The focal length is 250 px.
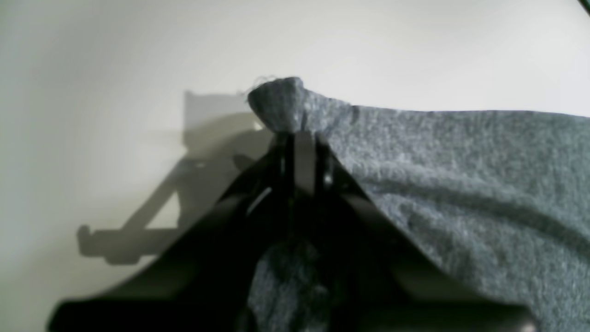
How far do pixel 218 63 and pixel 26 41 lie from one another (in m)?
0.109

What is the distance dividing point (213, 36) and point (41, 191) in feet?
0.411

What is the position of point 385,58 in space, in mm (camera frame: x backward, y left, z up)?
(-158, -54, 70)

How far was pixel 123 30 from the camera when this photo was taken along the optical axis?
146 mm

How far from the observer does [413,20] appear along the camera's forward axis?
16.2 cm

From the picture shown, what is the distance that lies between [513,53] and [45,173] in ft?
0.946

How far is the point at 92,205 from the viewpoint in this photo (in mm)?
130

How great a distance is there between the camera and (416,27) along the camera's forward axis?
162mm

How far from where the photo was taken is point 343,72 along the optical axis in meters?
0.154

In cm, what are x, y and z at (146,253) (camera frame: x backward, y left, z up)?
(-12.8, 7.9, -4.4)

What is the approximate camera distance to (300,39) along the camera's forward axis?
15.5 centimetres

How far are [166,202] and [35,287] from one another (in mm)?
72

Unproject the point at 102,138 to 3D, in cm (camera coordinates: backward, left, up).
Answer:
(-13.5, 10.8, 1.7)

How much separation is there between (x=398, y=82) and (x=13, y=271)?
231mm

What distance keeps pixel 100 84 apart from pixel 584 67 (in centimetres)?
30.8

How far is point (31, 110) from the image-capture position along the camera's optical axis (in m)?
0.133

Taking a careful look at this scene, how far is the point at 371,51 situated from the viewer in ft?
0.517

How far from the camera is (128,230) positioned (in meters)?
0.129
